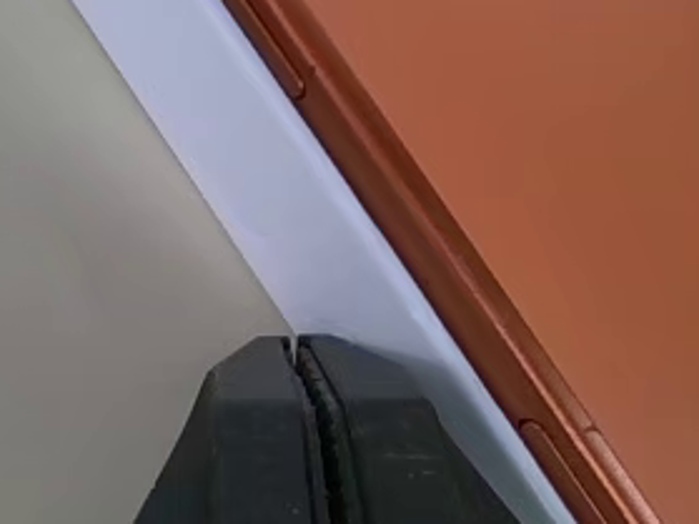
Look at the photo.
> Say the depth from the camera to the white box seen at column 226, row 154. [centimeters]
I'd estimate 10.0 centimeters.
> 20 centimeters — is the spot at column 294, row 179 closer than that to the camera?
yes
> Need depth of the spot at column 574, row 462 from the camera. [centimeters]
I'd say 9.3 centimeters.
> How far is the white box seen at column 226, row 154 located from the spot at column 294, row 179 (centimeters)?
roughly 0.9 centimeters
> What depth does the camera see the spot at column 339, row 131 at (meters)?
About 0.094 meters from the camera.
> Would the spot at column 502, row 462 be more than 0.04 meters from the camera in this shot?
yes
